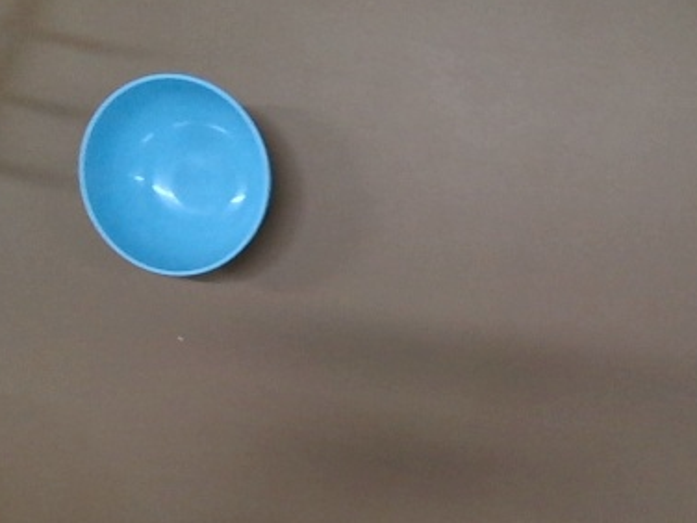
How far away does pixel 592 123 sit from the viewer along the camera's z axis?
0.503 m

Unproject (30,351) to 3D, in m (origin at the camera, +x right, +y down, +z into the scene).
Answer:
(-0.257, 0.074, 0.597)

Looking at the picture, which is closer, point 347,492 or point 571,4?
point 571,4

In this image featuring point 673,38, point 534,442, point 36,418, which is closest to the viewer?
point 673,38

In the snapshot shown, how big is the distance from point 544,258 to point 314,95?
0.669 feet

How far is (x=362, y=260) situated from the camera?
1.774 ft

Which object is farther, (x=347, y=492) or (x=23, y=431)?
(x=23, y=431)

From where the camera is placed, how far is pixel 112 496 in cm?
59.6

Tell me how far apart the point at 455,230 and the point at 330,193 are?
0.313 feet

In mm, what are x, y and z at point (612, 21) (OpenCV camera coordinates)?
(181, -163, 496)

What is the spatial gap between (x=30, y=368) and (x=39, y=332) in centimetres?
3.2

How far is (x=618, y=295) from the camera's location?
1.667ft

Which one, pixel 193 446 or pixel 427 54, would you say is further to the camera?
pixel 193 446

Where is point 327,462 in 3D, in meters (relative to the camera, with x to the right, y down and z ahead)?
(-0.017, 0.160, 0.558)

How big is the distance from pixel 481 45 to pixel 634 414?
289 mm

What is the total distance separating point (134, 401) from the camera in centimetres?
58.4

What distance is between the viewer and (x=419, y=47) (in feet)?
1.711

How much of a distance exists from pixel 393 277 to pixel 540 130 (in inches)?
5.82

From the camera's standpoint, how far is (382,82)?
0.528m

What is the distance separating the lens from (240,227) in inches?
20.91

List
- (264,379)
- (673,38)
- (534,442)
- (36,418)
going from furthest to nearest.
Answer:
1. (36,418)
2. (264,379)
3. (534,442)
4. (673,38)

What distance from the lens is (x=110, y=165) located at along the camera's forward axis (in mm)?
530

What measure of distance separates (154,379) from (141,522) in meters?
0.125
